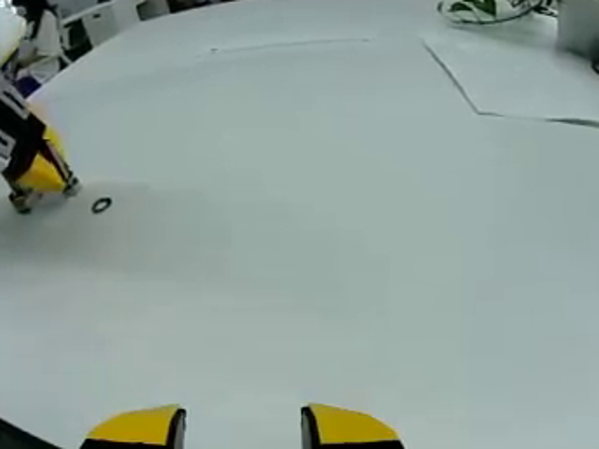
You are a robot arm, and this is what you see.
> Tell me which of the spot at 202,190 and the spot at 263,420 is more distant from the lens.
The spot at 202,190 is further.
> Quick one: depth of the spot at 392,301? Round it.
19 centimetres, roughly.
> What distance separates the spot at 40,378 from the camera? Round it.
Approximately 16 centimetres.
> I'd like the distance from the camera to the spot at 84,314. Round it.
20 centimetres from the camera.
> How far away from the viewer does the spot at 188,388 sit? Round it.
Its depth is about 16 centimetres.
> How far does the camera sit from the spot at 349,54? Round it.
Its depth is about 47 centimetres.
> What is the Euclidean distance between the spot at 202,190 and the spot at 392,301? Round it.
Approximately 17 centimetres.
